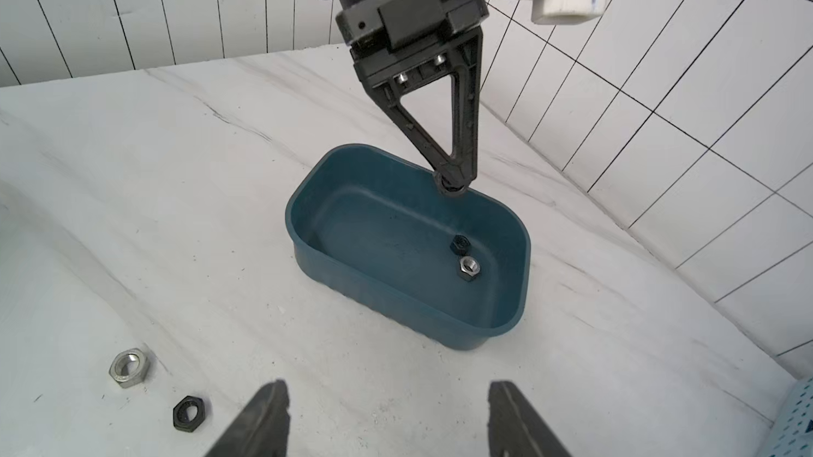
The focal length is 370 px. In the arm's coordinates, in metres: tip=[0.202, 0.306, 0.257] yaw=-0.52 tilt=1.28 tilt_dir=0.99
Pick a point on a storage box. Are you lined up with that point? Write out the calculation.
Storage box: at (389, 295)
Spot straight below the gripper: below the picture
Error right in the picture ≈ 0.038 m
Error up in the picture ≈ 0.149 m
Picture right, in the arm's axes = (cos(yaw), sin(yaw)) = (cos(-0.52), sin(-0.52)) = (0.868, -0.497)
Picture up, in the arm's axes = (-sin(yaw), cos(yaw)) = (0.497, 0.868)
Move = error right × picture right + error up × picture up = 0.038 × (0.868, -0.497) + 0.149 × (0.497, 0.868) = (0.107, 0.110) m
Target = tip + move = (0.202, 0.306) + (0.107, 0.110) = (0.309, 0.416) m
Distance to move = √(0.107² + 0.110²) = 0.153 m
Lined up (within 0.02 m)? 0.153 ≥ 0.02, so no
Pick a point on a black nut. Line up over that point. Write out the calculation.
Black nut: at (450, 191)
Spot straight below the gripper: below the picture
Error right in the picture ≈ 0.048 m
Error up in the picture ≈ 0.135 m
Picture right, in the arm's axes = (cos(yaw), sin(yaw)) = (cos(-0.52), sin(-0.52)) = (0.868, -0.497)
Picture up, in the arm's axes = (-sin(yaw), cos(yaw)) = (0.497, 0.868)
Move = error right × picture right + error up × picture up = 0.048 × (0.868, -0.497) + 0.135 × (0.497, 0.868) = (0.109, 0.093) m
Target = tip + move = (0.202, 0.306) + (0.109, 0.093) = (0.311, 0.399) m
Distance to move = √(0.109² + 0.093²) = 0.143 m
Lined up already (within 0.02 m)? 0.143 ≥ 0.02, so no
